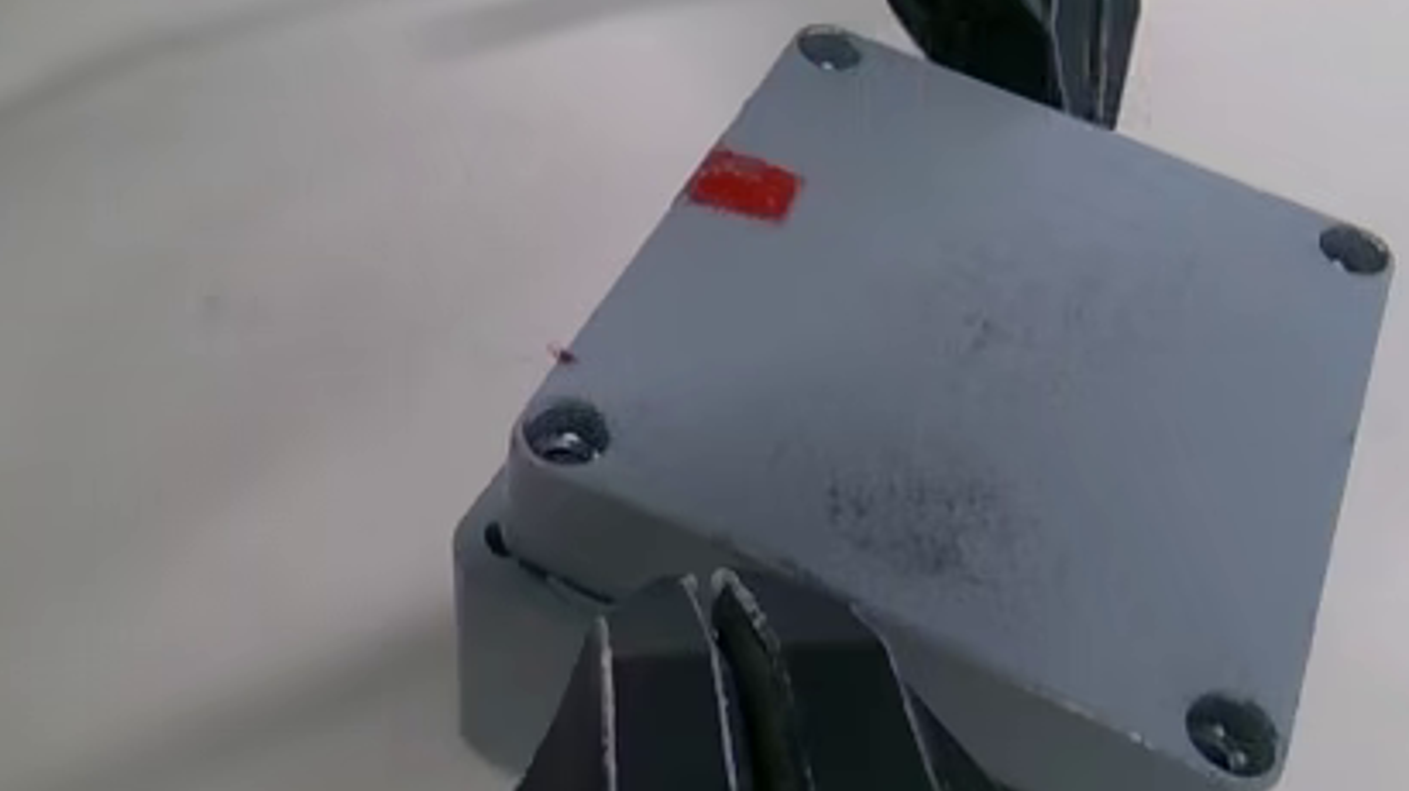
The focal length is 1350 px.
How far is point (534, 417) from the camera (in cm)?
10.9
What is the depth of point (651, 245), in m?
0.123
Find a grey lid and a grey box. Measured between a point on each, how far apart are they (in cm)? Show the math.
Grey lid: pixel (981, 404), depth ~ 11.5 cm
Grey box: pixel (527, 627), depth ~ 11.8 cm
Gap across the image ~ 4.3 cm
Depth gap = 11.8 - 11.5 = 0.3 cm
Straight-line distance = sqrt(gap across the image**2 + depth gap**2) = sqrt(4.3**2 + 0.3**2) = 4.3 cm
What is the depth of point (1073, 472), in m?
0.111
